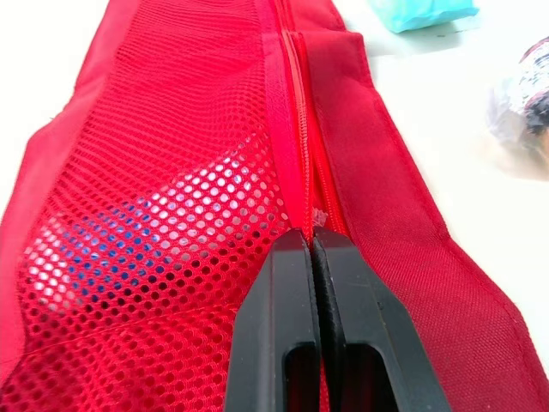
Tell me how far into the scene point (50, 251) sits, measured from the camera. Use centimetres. I'd say 11.6 centimetres.
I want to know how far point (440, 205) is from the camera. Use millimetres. Close to 122 millimetres.
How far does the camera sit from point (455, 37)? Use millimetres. That's 185 millimetres.
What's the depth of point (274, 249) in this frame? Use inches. Depth: 3.1 inches.
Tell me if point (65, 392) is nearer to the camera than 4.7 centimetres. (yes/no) no
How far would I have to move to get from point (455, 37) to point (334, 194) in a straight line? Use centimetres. It's about 13.4 centimetres.
